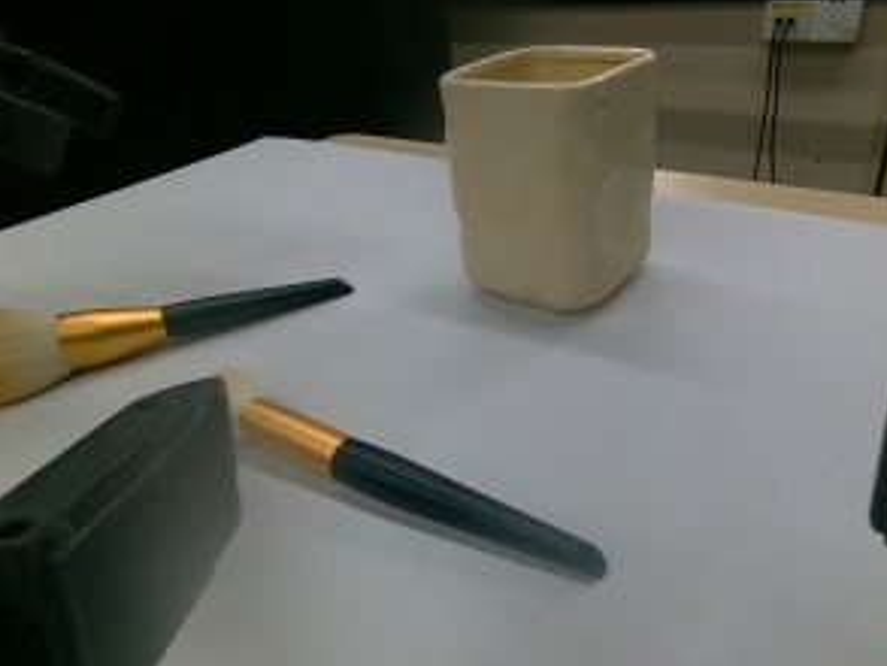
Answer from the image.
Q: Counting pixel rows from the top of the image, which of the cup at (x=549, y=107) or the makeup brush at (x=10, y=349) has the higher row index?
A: the makeup brush
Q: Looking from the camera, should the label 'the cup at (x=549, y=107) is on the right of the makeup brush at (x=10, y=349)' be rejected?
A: no
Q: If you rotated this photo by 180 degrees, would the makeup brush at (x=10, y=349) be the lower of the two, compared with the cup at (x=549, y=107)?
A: no
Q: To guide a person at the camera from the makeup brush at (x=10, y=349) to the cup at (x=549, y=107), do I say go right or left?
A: right
